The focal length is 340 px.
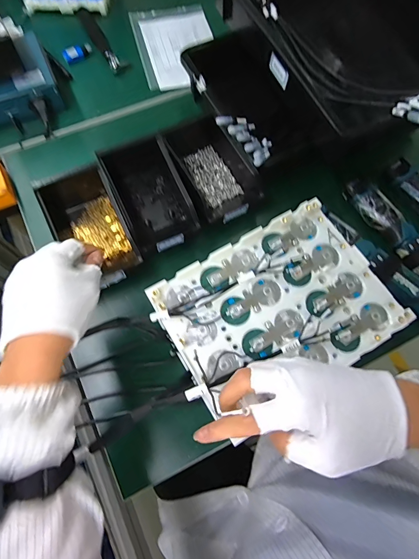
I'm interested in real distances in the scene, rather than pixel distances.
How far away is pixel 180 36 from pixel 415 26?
44.3 centimetres

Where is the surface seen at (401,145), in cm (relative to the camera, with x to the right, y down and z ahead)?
(35.0, -24.4, 61.5)

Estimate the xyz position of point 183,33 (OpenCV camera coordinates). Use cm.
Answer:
(-5.7, -52.9, 71.6)

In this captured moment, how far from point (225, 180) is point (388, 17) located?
390 millimetres

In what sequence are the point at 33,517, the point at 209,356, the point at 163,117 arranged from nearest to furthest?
1. the point at 33,517
2. the point at 209,356
3. the point at 163,117

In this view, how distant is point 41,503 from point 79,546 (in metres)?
0.045

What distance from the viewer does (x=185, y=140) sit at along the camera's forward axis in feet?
1.992

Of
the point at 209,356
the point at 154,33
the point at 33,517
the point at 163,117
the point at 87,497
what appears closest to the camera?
the point at 33,517

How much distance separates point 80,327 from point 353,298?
288 millimetres

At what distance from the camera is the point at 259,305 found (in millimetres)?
369

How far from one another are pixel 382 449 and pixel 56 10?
976mm

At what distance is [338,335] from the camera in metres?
0.363

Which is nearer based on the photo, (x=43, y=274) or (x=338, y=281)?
(x=43, y=274)

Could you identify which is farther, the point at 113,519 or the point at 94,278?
the point at 113,519

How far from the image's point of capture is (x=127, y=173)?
1.897 ft

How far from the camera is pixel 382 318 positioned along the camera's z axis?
372 millimetres

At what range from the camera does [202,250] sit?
567mm

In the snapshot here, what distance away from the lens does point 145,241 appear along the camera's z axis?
54.2 cm

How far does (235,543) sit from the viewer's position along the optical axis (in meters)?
0.483

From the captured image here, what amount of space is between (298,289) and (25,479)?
0.991 feet

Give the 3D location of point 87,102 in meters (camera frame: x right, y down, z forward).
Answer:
(-0.236, -0.344, 0.644)

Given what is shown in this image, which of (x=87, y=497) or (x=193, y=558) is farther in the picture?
(x=193, y=558)

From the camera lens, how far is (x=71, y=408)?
266 millimetres
